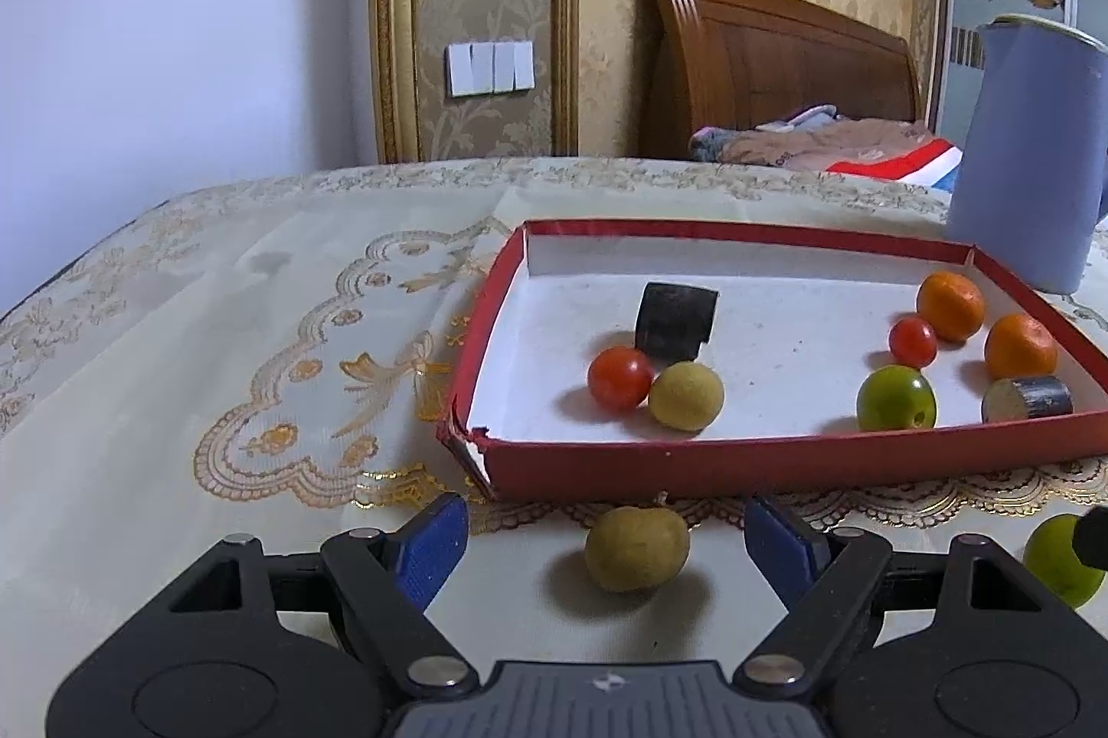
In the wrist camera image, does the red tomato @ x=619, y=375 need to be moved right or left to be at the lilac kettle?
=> Right
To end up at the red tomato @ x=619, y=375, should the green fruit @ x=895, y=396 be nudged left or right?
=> Left
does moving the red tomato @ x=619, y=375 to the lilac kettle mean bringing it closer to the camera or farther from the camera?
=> Farther
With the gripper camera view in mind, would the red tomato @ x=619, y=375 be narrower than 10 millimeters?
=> No
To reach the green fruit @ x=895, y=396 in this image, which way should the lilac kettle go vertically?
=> Down
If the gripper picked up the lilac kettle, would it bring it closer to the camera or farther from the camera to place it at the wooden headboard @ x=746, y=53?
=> Farther
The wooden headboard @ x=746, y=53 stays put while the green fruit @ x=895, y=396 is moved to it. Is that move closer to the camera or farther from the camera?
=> Farther
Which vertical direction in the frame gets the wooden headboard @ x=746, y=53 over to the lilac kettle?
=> Down
